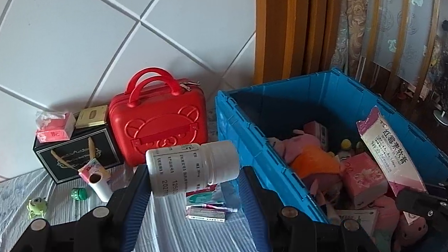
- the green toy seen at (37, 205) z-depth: 21.0 in.
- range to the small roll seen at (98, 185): 22.1 in.
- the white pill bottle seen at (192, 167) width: 1.0 in.
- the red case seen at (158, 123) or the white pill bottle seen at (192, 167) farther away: The red case.
